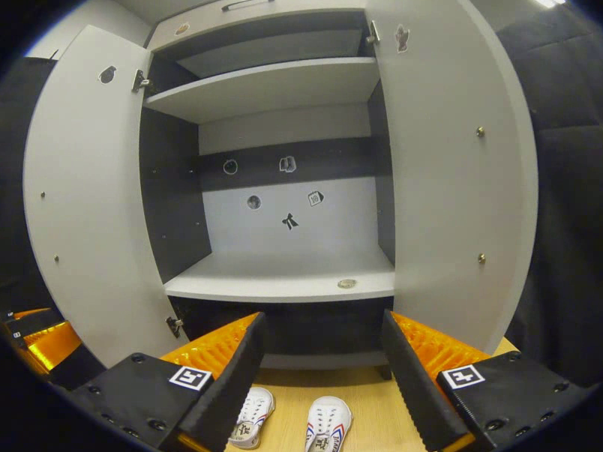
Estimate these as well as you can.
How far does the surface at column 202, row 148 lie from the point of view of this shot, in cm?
63.9 cm from the camera.
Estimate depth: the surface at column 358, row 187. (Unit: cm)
Looks like 62.0 cm.
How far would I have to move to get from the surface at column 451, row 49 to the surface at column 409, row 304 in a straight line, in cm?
Straight line: 34.5 cm.
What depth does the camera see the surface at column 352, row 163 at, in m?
0.606 m.
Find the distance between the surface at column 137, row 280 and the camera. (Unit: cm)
Its depth is about 36.8 cm.
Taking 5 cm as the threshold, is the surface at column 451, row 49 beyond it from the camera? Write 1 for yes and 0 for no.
1
